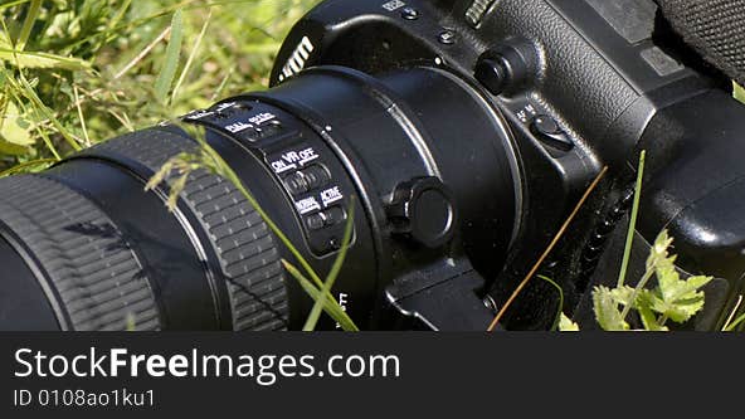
Question: More than 100 centimetres between the camera and the point at column 409, row 142? True or false?
Answer: False

Question: So how far away from us is the lens focus ring at column 220, row 225 in this picture? Use a full sentence.
Answer: The distance from the camera to the lens focus ring at column 220, row 225 is 57.7 centimetres.

Question: distance from camera to the camera strap at column 741, row 38? Use a full sentence.
Answer: The distance between the lens and the camera strap at column 741, row 38 is 65.0 centimetres.

Question: Quick one: depth of the point at column 740, row 184? Use a full sentence.
Answer: Judging by eye, the point at column 740, row 184 is 61.8 centimetres from the camera.

